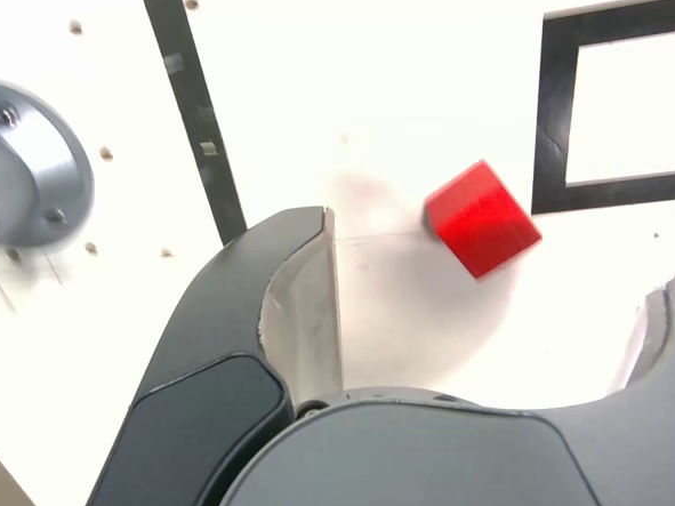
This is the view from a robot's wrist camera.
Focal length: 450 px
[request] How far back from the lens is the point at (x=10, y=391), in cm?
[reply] Looks like 36.8 centimeters.
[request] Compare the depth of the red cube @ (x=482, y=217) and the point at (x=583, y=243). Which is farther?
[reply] The point at (x=583, y=243), by depth.
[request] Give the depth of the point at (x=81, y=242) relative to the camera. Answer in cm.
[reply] Depth: 29.0 centimeters.
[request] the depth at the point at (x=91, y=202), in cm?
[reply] I'd say 27.5 centimeters.
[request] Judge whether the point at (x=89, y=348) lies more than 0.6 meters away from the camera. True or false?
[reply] false
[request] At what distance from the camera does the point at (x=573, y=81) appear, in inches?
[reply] About 8.9 inches from the camera.
